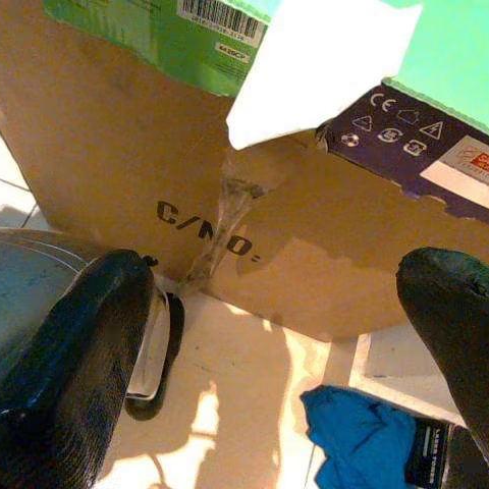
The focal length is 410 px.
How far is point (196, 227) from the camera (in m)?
0.420
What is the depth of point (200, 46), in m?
0.143
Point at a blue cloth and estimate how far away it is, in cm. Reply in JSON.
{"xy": [366, 437], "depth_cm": 59.1}
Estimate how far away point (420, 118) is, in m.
0.139
